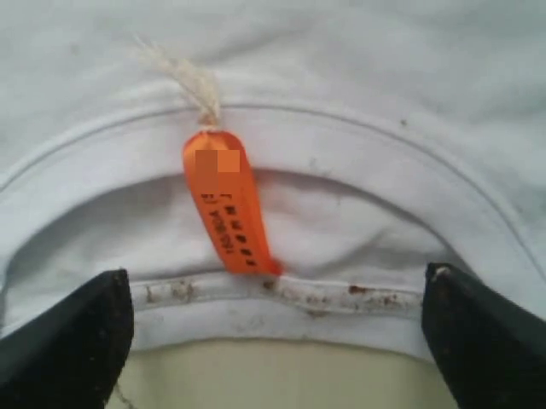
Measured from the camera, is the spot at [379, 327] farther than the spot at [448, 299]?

yes

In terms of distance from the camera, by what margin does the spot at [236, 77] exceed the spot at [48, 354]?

1.4 inches

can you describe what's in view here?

a small orange tag with dark printing and a frayed, pale string at its top lies on light grey-white fabric with curved seams. the fabric has a band with brownish stains along it, and there's a plain beige area below. two dark gripper fingers poke in from the lower left and right corners.

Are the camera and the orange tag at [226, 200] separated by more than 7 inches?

no

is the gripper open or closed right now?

open, with its fingers apart

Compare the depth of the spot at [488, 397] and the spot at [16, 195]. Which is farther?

the spot at [16, 195]

